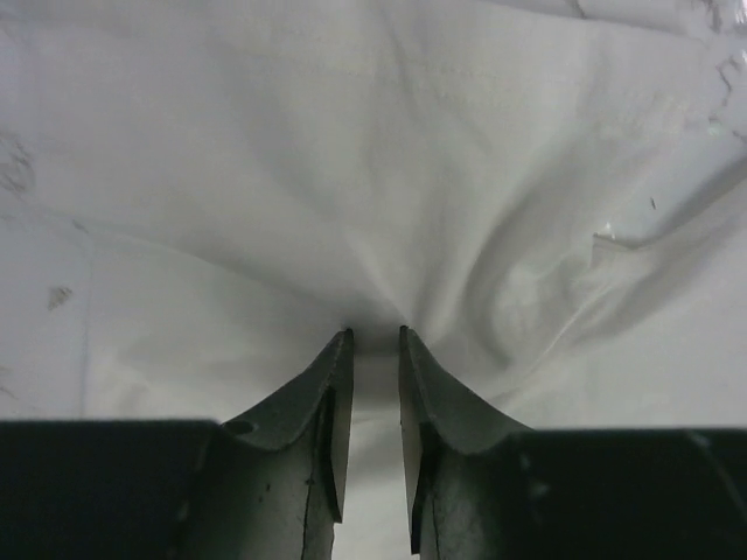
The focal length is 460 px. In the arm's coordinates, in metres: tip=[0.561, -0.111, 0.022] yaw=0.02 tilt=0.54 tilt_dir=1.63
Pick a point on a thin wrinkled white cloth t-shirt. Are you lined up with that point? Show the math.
Thin wrinkled white cloth t-shirt: pixel (248, 180)
Going straight down, the gripper lands at: (375, 338)
Offset right in the picture ≈ -0.036 m
Offset up in the picture ≈ 0.052 m
Picture right, in the arm's axes = (cos(yaw), sin(yaw)) = (cos(0.02), sin(0.02)) = (1.000, 0.020)
Picture up, in the arm's axes = (-sin(yaw), cos(yaw)) = (-0.020, 1.000)
Move = offset right · picture right + offset up · picture up = -0.036 · (1.000, 0.020) + 0.052 · (-0.020, 1.000) = (-0.037, 0.051) m
Target = tip + move = (0.561, -0.111) + (-0.037, 0.051) = (0.524, -0.060) m
Length of the move = √((-0.037)² + 0.051²) = 0.063 m
Lined up (within 0.02 m)? 0.063 ≥ 0.02, so no
